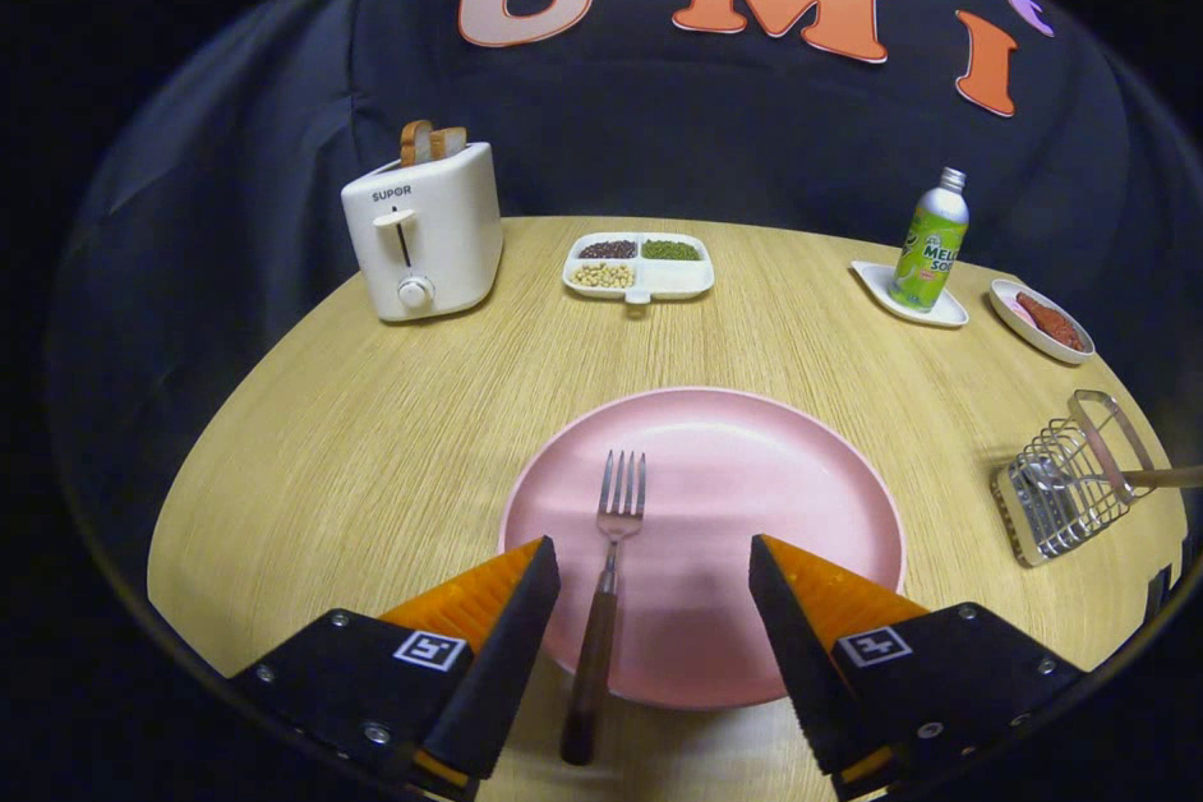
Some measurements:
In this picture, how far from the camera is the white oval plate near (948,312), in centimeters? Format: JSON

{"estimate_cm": 41.1}

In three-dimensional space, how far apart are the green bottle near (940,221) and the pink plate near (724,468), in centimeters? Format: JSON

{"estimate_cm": 36.3}

